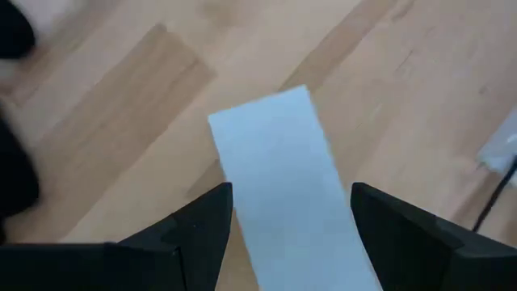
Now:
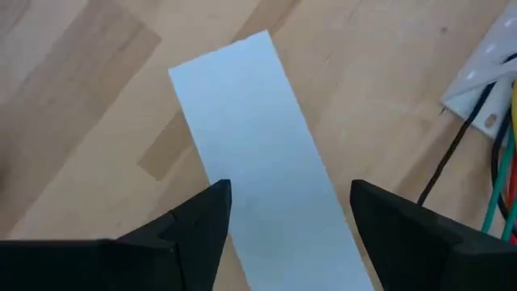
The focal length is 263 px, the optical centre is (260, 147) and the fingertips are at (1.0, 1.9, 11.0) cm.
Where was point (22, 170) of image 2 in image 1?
[65, 194]
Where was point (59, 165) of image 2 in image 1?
[102, 193]
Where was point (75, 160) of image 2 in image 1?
[118, 189]
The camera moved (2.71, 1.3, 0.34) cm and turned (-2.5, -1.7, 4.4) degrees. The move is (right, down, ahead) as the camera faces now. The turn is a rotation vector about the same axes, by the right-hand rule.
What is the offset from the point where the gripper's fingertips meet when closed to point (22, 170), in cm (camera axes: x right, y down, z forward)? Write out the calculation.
Match in image 1: (65, 194)
Lens distortion: small
Without the rotation = (65, 194) rotated by (2.5, 1.7, -4.4) degrees = (82, 195)
Shift in x = 82 - 22 = 60 px
Pixels from centre = 82 - 260 = -178 px
Depth = (focal length * move right - pixels from centre * move ahead) / shift = (263 * 2.71 - (-178) * 0.34) / 60 = (712.73 - (-60.52)) / 60 = 773.25 / 60 = 12.9 cm
Right of the camera ≈ -11.9 cm
Down from the camera ≈ 1.1 cm
From the fingertips = (right, down, depth) - fingertips = (-11.9, 1.1, 12.9) - (1.0, 1.9, 11.0) = (-12.9, -0.8, 1.9) cm
Is that point where the fingertips would close? no
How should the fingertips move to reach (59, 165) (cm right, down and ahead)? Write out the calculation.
Match in image 1: (102, 193)
Lens distortion: small
Without the rotation = (102, 193) rotated by (2.5, 1.7, -4.4) degrees = (117, 192)
Shift in x = 117 - 59 = 58 px
Pixels from centre = 117 - 260 = -143 px
Depth = (focal length * move right - pixels from centre * move ahead) / shift = (263 * 2.71 - (-143) * 0.34) / 58 = (712.73 - (-48.62)) / 58 = 761.35 / 58 = 13.1 cm
Right of the camera ≈ -10.2 cm
Down from the camera ≈ 0.9 cm
From the fingertips = (right, down, depth) - fingertips = (-10.2, 0.9, 13.1) - (1.0, 1.9, 11.0) = (-11.2, -1.0, 2.1) cm
Is that point where the fingertips would close? no
